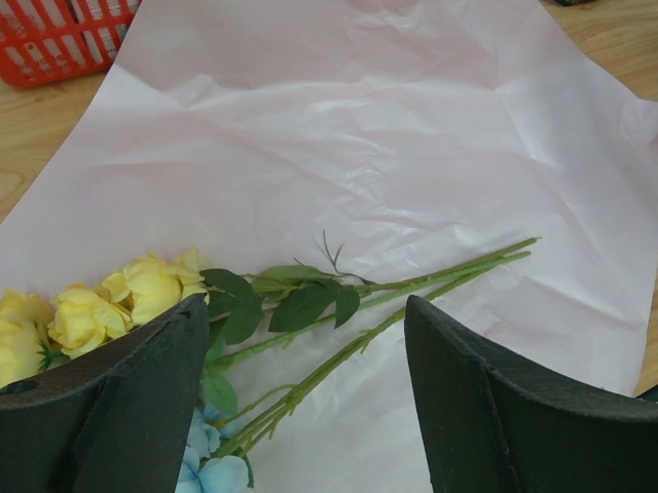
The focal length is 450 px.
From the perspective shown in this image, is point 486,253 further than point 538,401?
Yes

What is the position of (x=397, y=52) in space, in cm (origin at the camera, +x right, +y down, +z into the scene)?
(6.6, -18.8, 43.6)

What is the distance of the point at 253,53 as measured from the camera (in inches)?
15.67

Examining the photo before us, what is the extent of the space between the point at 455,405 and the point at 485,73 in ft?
1.500

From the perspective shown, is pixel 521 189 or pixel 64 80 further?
pixel 521 189

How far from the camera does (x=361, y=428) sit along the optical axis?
0.346 m

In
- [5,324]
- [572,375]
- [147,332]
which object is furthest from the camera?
[572,375]

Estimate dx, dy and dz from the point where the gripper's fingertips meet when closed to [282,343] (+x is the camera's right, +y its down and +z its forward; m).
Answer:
(-0.029, 0.059, 0.203)

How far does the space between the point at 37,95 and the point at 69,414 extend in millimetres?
429

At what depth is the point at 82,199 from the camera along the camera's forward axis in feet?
1.191

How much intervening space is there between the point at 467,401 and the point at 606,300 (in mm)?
413

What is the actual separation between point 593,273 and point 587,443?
0.448 metres

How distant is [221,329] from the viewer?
30.3cm

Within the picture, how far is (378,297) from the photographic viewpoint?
1.271ft

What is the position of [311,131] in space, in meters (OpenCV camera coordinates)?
(-0.018, -0.111, 0.432)

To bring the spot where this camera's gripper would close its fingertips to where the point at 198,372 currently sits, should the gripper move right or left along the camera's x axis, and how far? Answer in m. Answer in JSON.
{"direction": "left", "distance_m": 0.031}

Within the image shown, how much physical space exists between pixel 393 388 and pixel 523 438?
30.4 cm

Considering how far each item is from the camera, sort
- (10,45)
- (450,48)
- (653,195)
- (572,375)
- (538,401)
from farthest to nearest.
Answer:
(653,195) → (450,48) → (572,375) → (10,45) → (538,401)

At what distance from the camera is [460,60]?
0.453 meters

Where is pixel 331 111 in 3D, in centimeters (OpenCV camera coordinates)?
(0.2, -13.4, 44.4)

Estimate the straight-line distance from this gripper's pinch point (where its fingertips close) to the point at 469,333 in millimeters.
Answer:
57

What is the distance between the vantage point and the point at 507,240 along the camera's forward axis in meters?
0.437

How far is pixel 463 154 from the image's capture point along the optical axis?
46.3 cm

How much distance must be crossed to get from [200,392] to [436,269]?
229 millimetres

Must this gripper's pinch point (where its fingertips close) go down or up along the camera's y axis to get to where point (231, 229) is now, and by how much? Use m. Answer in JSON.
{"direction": "up", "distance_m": 0.034}

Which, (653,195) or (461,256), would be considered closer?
(461,256)

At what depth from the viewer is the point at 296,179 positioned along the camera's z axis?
41.2cm
